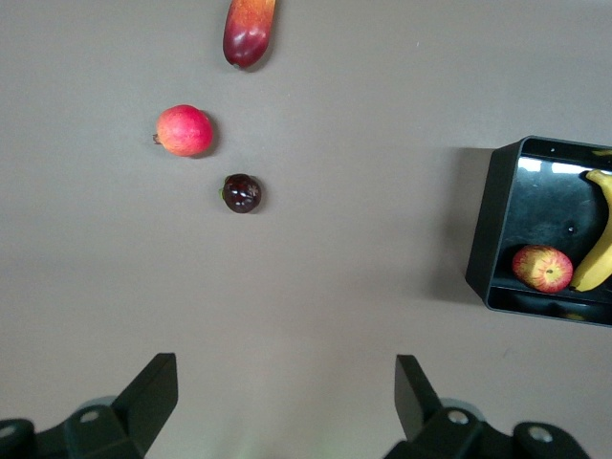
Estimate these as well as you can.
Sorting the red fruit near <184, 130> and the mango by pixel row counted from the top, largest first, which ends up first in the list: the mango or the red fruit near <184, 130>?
The red fruit.
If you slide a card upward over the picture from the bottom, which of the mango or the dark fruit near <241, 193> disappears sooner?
The dark fruit.
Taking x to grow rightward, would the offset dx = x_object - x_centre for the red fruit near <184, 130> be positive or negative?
Negative.
